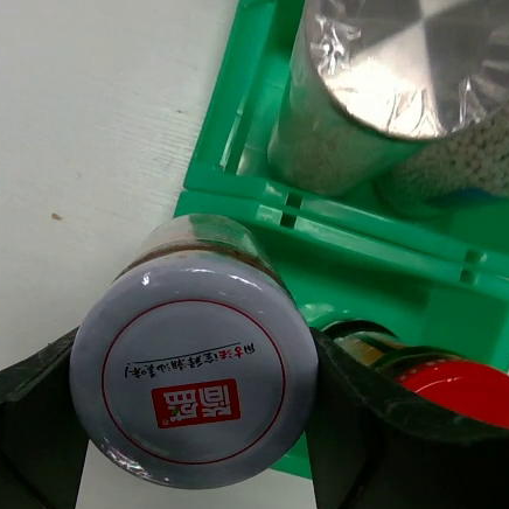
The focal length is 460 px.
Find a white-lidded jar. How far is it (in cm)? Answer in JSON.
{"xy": [195, 362], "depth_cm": 10.7}
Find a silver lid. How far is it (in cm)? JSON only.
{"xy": [418, 69], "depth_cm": 13.1}
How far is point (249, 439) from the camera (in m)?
0.113
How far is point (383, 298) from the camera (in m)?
0.287
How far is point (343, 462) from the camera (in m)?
0.094
